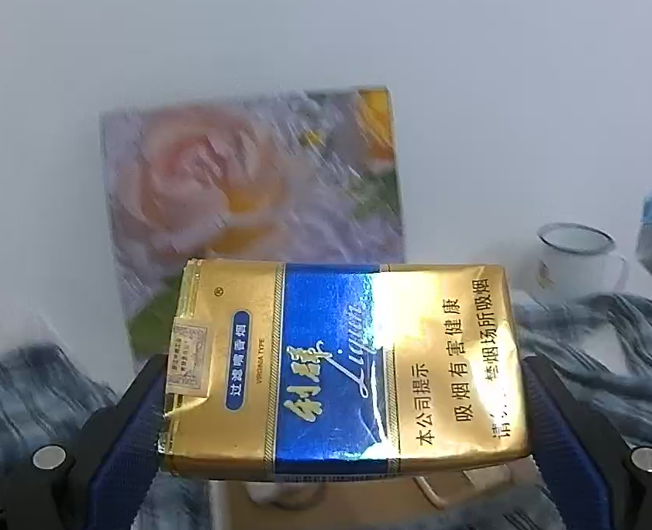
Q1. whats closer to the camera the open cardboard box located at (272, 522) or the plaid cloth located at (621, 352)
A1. open cardboard box

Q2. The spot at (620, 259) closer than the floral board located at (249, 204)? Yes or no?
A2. no

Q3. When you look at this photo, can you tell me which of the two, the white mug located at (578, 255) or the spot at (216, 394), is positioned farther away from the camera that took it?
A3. white mug located at (578, 255)

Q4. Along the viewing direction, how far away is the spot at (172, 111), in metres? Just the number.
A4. 0.429

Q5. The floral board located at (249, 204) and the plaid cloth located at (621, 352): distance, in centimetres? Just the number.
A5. 45.7

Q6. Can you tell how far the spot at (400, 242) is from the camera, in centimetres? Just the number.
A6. 49.4

